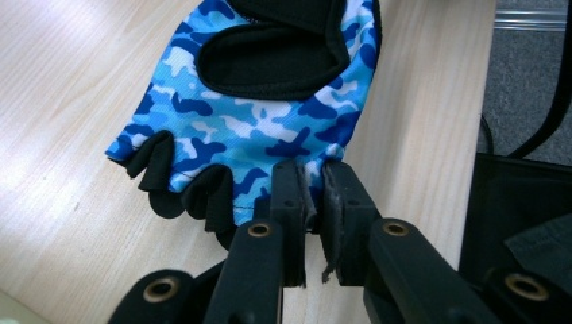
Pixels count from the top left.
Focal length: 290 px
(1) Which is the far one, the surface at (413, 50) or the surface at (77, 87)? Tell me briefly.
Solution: That's the surface at (77, 87).
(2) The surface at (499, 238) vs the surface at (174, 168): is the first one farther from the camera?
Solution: yep
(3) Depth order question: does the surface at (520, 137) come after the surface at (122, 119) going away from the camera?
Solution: yep
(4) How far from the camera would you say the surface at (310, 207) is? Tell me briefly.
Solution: Looks like 8.7 cm.
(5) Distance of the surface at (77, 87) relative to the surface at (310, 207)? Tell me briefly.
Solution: Around 21.9 cm, point to point.
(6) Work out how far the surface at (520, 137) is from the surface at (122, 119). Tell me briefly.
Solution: I get 89.5 cm.
